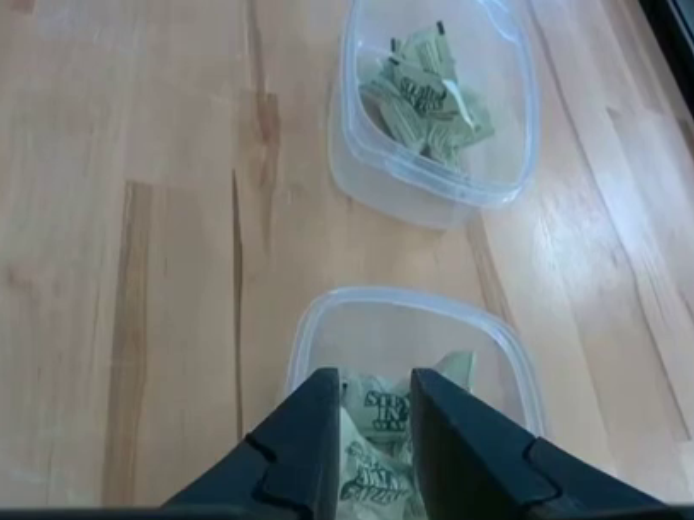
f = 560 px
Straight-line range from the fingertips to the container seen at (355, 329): 0.07 m.
